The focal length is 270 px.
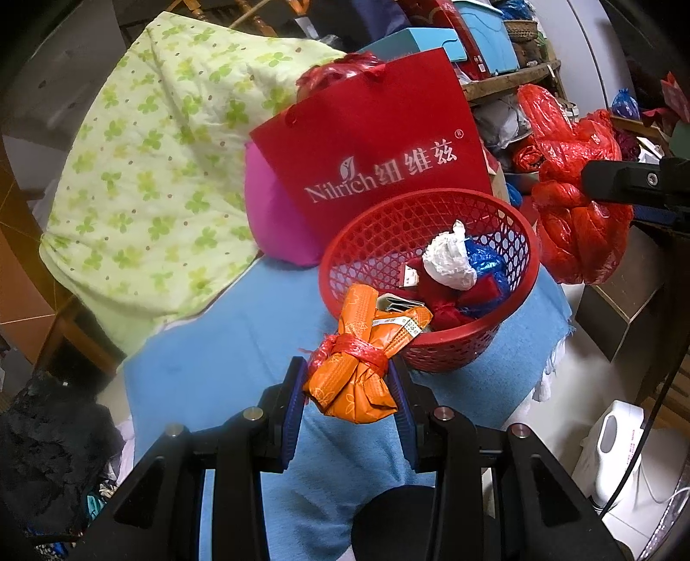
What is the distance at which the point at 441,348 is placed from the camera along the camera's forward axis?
0.23 m

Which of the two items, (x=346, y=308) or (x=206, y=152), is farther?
(x=206, y=152)

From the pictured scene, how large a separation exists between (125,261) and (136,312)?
8.67 inches

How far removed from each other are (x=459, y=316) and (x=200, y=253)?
3.243 ft

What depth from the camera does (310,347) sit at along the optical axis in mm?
430

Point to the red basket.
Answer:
(460, 341)

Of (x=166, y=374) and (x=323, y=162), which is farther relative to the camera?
(x=166, y=374)

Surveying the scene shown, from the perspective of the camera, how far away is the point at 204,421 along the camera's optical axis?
424mm

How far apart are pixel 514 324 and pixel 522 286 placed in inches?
5.77

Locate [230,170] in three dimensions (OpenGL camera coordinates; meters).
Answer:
(-0.414, 0.457, -0.821)

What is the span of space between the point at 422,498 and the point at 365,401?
0.743ft

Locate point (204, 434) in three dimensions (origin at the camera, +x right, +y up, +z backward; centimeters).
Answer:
(-4.4, -4.4, -6.7)

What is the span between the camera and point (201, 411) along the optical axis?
449mm

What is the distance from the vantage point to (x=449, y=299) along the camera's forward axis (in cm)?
26.3

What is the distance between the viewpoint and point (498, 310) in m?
0.18

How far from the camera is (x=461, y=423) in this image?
0.229 feet

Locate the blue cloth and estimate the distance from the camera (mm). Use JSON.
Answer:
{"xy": [224, 345], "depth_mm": 577}

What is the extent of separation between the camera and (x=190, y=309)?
0.85 metres
